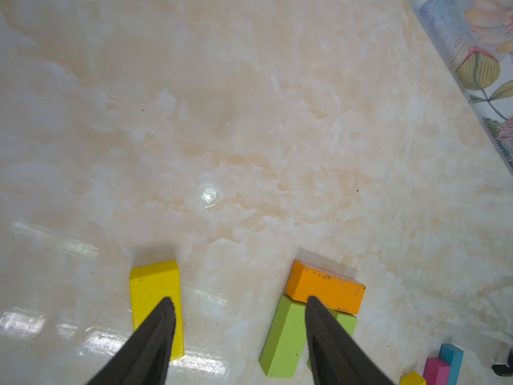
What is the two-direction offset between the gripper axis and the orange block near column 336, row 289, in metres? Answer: 0.090 m right and 0.083 m down
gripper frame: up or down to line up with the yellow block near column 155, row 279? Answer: down
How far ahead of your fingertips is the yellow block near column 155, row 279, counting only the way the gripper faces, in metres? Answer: 0.036 m
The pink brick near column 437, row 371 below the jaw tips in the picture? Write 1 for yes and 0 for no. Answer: 1
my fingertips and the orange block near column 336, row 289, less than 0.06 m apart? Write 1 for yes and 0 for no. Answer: 0
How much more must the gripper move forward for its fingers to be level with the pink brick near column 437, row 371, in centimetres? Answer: 9.2 cm
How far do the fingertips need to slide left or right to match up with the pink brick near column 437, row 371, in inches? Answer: 10.4 in right
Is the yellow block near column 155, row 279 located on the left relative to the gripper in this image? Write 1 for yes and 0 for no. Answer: 1
